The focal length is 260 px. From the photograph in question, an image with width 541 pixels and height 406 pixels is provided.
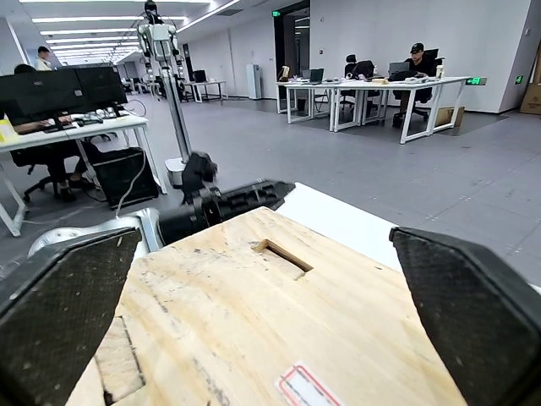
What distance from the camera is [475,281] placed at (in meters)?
0.062

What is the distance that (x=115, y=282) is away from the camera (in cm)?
8.4

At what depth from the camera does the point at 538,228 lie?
1119 millimetres

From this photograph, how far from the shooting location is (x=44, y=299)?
0.061 m

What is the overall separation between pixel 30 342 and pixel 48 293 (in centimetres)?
1.4

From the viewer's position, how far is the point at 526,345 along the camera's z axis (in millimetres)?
54

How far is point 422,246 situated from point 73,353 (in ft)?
0.345

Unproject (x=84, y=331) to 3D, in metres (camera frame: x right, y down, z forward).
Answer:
(-0.051, 0.031, 0.072)

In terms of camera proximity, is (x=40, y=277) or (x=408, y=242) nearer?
(x=40, y=277)

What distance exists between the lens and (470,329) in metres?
0.064

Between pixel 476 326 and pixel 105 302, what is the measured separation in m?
0.102

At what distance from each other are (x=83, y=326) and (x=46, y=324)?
0.034ft

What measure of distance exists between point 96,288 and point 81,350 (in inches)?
0.67

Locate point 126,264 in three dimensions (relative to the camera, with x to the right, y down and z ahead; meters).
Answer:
(-0.049, 0.016, 0.090)

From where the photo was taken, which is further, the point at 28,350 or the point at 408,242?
the point at 408,242

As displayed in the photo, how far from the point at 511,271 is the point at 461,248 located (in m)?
0.011

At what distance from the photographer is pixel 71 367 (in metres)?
0.069

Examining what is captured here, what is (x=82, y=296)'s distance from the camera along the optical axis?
0.070 m

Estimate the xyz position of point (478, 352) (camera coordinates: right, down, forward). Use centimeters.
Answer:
(5.1, 3.2, 6.2)

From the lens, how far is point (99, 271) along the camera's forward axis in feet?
0.248
